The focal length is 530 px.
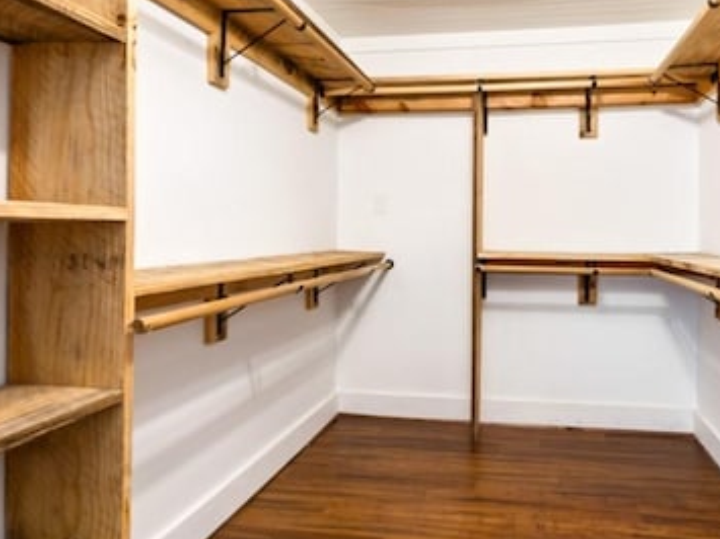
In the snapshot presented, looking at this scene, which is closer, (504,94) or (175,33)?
(175,33)

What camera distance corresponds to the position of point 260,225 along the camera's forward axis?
7.65 ft

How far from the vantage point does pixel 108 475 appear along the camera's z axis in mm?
1241

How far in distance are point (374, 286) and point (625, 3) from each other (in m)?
2.00

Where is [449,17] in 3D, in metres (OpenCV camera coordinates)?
(0.47, -1.31, 2.60)

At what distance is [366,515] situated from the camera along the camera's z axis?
82.4 inches

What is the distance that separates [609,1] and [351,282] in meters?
2.02

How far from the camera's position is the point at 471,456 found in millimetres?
2518

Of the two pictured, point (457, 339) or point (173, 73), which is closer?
point (173, 73)

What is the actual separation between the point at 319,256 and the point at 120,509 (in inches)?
56.1

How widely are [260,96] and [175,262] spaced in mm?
845

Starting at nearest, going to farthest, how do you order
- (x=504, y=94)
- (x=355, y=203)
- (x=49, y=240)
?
1. (x=49, y=240)
2. (x=504, y=94)
3. (x=355, y=203)

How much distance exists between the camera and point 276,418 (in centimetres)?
252

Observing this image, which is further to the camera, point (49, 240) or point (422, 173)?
point (422, 173)

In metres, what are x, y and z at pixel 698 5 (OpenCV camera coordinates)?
(1.66, -1.30, 2.24)

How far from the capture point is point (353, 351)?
10.4 feet

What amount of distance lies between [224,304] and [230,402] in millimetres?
644

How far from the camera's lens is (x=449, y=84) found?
259 centimetres

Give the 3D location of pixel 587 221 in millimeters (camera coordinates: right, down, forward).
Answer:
(1264, -265, 2721)

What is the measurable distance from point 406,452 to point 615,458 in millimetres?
995

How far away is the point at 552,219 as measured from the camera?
2.78m

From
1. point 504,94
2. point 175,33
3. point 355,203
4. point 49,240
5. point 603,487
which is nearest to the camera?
point 49,240

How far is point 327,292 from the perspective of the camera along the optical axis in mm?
3043
